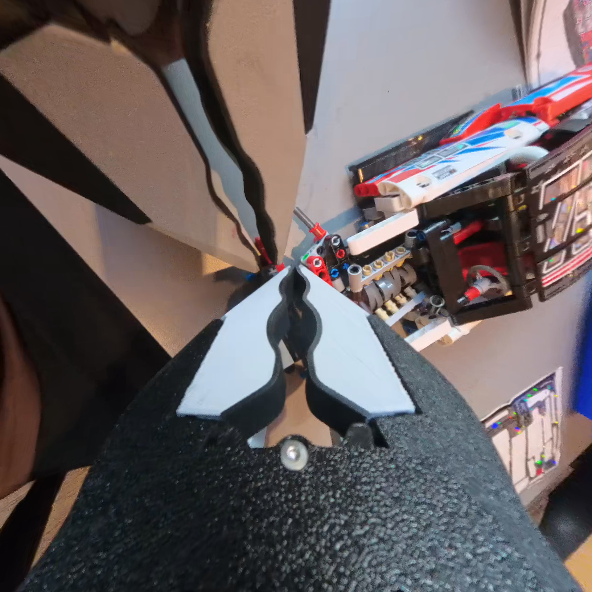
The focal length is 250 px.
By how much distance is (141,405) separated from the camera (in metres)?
0.065

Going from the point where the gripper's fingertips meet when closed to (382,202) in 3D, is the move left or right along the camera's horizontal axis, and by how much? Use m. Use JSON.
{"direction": "right", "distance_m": 0.050}

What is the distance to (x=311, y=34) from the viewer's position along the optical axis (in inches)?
2.61

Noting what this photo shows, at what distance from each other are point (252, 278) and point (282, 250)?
0.141 feet

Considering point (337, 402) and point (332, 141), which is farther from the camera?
point (332, 141)

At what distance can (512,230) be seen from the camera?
123mm

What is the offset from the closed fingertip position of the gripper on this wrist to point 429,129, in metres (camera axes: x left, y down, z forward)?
(-0.091, -0.100, 0.017)

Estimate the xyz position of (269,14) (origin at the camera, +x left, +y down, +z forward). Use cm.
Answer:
(0.6, -6.7, 5.9)

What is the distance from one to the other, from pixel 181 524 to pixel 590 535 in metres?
0.505

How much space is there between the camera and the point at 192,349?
0.082m

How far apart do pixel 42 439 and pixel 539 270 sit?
0.383 m

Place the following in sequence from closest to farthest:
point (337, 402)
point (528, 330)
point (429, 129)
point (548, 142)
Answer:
1. point (337, 402)
2. point (548, 142)
3. point (429, 129)
4. point (528, 330)

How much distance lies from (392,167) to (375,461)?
0.165 meters

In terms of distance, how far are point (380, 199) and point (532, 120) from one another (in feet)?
0.310

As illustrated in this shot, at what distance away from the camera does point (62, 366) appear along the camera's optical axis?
20.4cm

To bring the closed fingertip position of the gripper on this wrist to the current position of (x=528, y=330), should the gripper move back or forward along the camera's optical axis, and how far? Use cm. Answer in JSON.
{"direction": "forward", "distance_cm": 10.0}

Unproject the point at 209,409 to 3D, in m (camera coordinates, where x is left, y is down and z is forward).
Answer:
(0.022, 0.029, 0.064)

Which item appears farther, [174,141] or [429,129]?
[429,129]

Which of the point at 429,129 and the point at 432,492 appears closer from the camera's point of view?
the point at 432,492

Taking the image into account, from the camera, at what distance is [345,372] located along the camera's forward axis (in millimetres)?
75

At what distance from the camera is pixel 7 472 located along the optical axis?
0.692 ft

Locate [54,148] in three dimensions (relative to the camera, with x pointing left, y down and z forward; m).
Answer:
(0.053, -0.032, 0.055)

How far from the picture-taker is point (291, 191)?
9.7cm

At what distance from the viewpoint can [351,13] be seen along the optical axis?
0.458 feet

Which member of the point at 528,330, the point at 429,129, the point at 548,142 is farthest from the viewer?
the point at 528,330

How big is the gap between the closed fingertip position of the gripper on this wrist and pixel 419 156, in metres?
0.108

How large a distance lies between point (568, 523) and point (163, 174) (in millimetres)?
575
